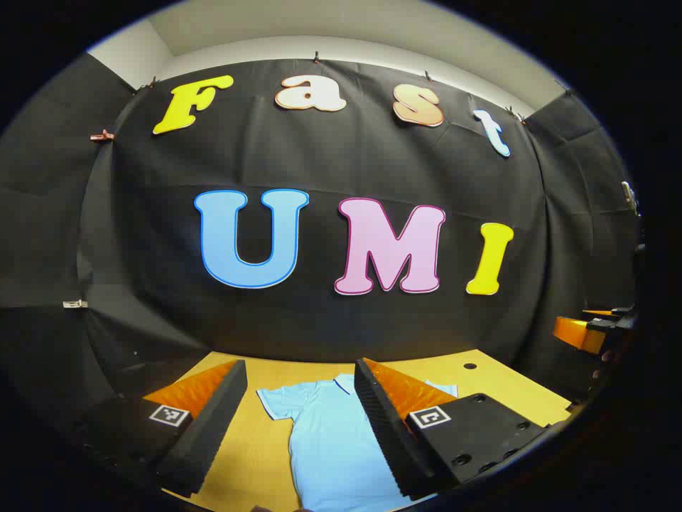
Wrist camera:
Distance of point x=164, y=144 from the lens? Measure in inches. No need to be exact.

It's about 21 in away.

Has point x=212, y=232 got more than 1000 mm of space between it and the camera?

no

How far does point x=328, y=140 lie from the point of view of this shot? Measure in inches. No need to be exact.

It's about 25 in away.

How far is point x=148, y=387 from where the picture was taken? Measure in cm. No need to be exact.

The depth is 46 cm.

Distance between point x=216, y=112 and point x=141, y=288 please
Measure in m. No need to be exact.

Just about 0.75 m.

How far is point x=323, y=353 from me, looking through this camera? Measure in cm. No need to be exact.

Roughly 71 cm.

